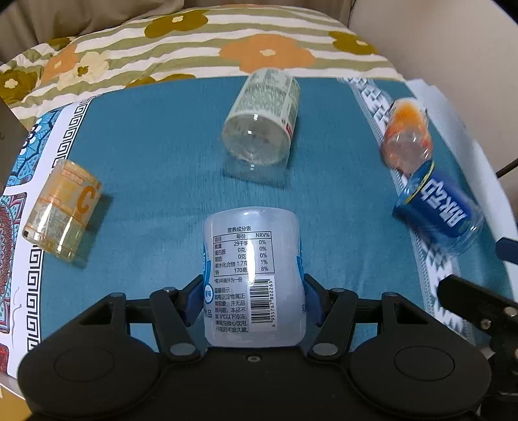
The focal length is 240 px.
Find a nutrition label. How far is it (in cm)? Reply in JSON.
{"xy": [243, 274], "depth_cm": 11.5}
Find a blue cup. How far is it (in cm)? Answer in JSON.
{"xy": [430, 200], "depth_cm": 17.3}
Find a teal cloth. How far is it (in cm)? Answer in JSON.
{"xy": [150, 141], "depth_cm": 24.0}
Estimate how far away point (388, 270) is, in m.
0.199
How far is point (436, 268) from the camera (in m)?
0.201
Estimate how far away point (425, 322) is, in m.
0.067
